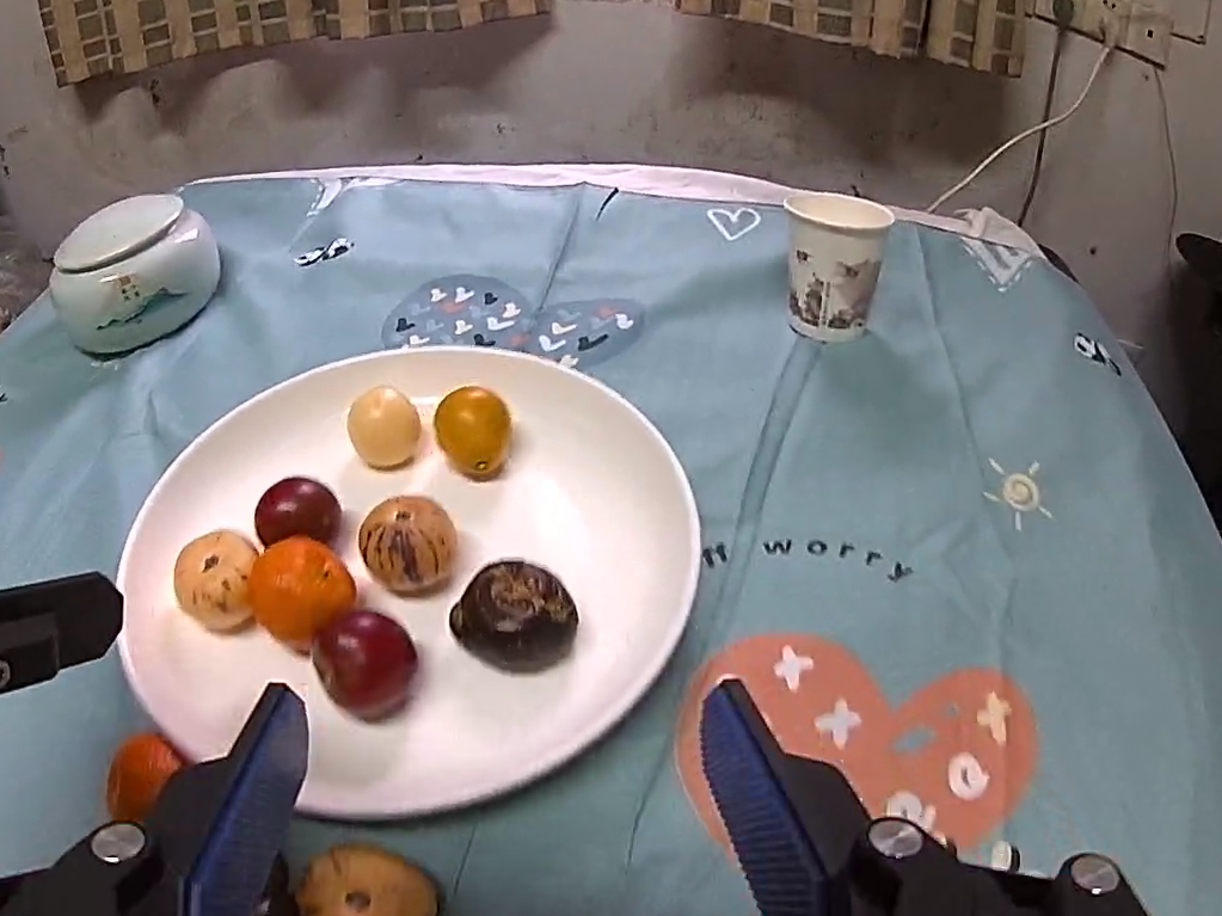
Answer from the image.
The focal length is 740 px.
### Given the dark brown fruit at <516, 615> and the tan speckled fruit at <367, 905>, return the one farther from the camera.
The dark brown fruit is the more distant one.

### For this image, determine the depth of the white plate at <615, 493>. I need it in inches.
Looks like 13.1 inches.

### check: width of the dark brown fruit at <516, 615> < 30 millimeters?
No

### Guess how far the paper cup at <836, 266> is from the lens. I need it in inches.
Looks like 15.3 inches.

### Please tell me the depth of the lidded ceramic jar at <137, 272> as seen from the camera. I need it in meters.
Its depth is about 0.440 meters.

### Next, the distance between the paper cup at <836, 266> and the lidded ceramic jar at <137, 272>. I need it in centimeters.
The distance is about 45.2 centimeters.

